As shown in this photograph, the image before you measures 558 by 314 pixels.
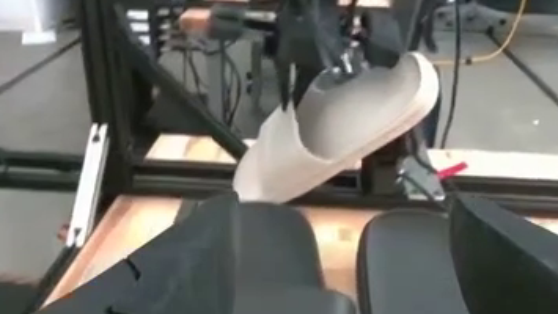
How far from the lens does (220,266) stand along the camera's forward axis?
8.9 centimetres

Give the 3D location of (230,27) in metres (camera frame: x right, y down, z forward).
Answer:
(-0.044, -0.118, 0.460)

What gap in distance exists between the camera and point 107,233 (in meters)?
0.645

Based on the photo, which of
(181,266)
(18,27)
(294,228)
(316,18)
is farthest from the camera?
(18,27)

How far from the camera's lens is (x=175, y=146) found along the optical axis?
841 mm

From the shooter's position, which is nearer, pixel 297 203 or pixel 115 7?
pixel 115 7

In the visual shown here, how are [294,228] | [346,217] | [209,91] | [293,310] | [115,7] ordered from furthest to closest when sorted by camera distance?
[209,91] > [346,217] > [115,7] > [294,228] > [293,310]

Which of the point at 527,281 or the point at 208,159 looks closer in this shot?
the point at 527,281

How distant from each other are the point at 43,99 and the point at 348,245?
2.919 meters

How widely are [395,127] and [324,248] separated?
8.60 inches

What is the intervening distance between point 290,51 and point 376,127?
0.347ft

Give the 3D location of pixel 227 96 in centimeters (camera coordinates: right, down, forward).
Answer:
(-17.3, -20.8, 174.2)

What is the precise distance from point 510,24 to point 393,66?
4.619 metres

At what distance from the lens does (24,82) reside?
3335mm

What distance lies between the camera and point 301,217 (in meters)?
0.381

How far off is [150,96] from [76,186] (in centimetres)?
15.8

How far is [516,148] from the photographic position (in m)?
2.671

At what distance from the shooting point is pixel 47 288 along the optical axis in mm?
561

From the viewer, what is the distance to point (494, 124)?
2926 millimetres

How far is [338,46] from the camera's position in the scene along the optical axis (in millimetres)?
432

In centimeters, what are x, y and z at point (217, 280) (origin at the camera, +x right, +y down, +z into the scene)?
(-1.0, 2.1, 8.8)

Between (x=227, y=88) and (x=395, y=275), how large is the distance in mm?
1469

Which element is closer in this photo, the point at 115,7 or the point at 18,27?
the point at 115,7
